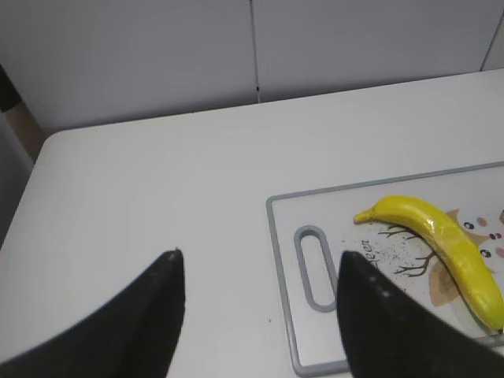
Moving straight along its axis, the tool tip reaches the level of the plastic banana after 31.4 centimeters.
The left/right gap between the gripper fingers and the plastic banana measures 18.2 centimeters to the right.
